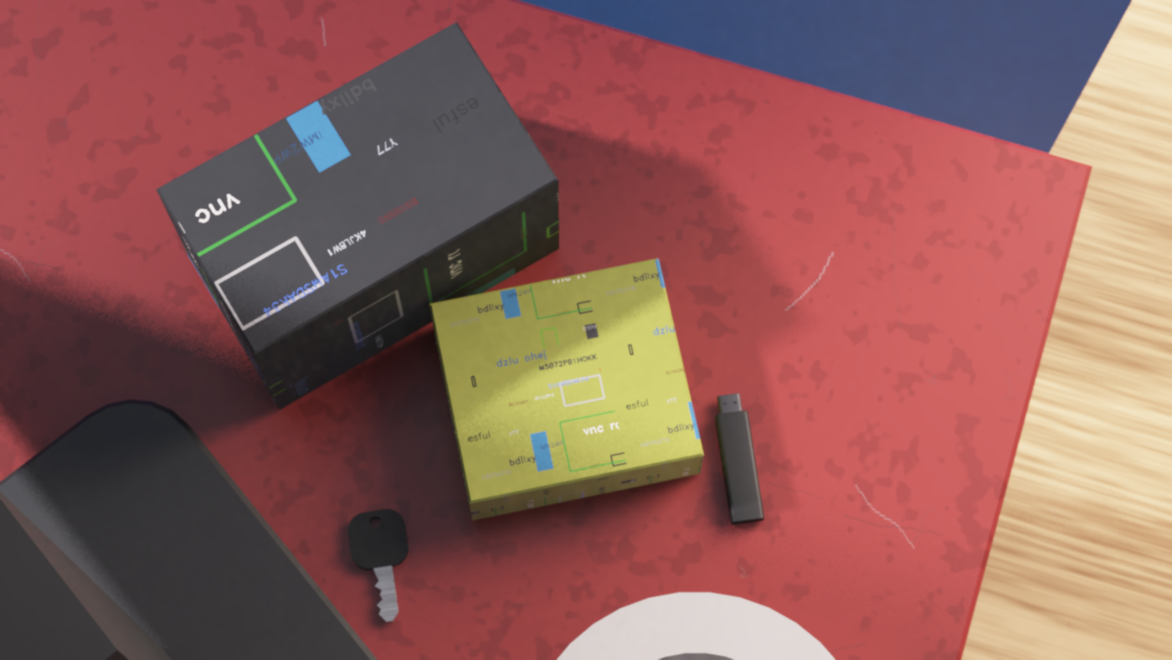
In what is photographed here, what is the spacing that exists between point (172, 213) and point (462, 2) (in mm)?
161

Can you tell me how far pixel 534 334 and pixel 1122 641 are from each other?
2.556 ft

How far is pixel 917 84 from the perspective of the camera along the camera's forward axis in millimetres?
1186

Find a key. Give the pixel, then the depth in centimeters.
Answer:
(380,552), 85.5 centimeters

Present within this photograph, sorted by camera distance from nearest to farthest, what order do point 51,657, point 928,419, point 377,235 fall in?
1. point 51,657
2. point 377,235
3. point 928,419

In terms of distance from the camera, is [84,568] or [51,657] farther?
[84,568]

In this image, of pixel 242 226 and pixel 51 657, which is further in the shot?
pixel 242 226

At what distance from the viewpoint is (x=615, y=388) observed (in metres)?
0.84

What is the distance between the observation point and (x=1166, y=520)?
1.54m

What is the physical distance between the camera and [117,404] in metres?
0.86

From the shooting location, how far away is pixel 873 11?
3.688 feet

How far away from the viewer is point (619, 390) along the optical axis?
845 mm

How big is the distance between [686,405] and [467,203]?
0.343 feet

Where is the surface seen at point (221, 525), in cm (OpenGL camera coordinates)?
(-12.7, -6.8, -85.1)

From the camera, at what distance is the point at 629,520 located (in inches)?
33.95

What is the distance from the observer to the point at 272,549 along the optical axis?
0.85m

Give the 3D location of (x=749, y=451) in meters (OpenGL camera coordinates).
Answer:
(0.058, -0.043, -0.863)

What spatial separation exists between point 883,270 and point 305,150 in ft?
0.71
